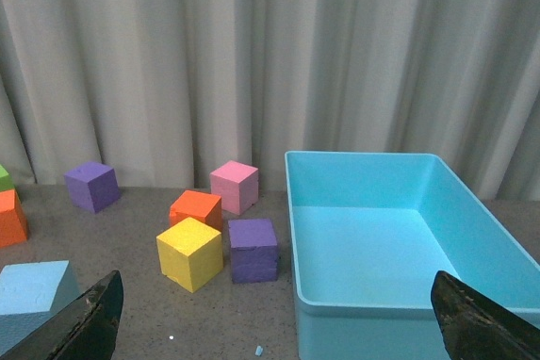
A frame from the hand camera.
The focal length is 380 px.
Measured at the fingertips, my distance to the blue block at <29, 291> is 31.0 centimeters.
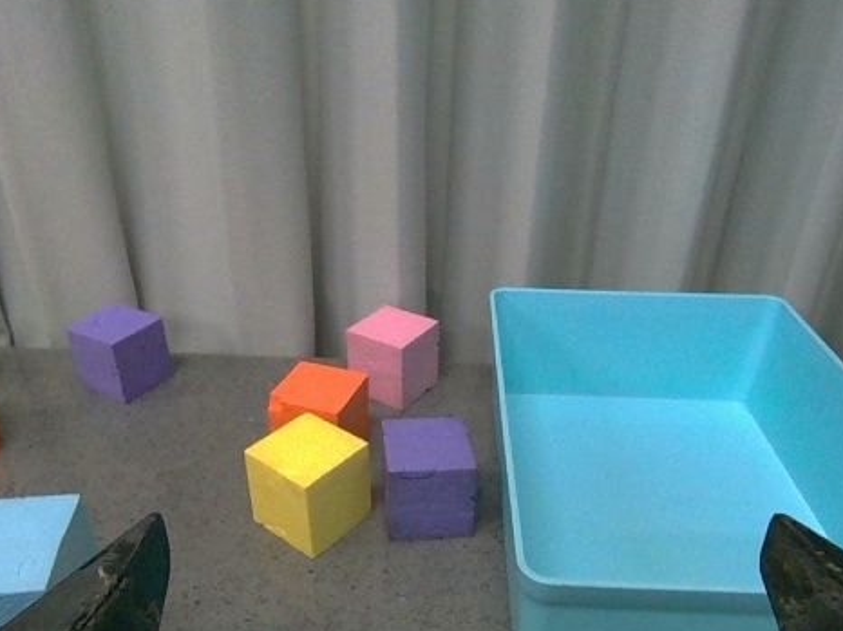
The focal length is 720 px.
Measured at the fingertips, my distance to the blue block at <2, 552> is 31.0 centimeters.
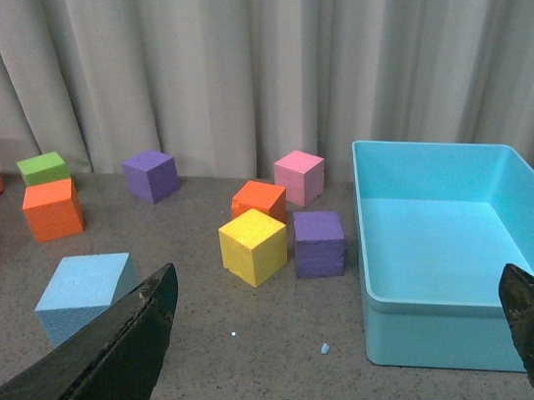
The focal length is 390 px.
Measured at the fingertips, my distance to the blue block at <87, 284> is 31.2 centimeters.
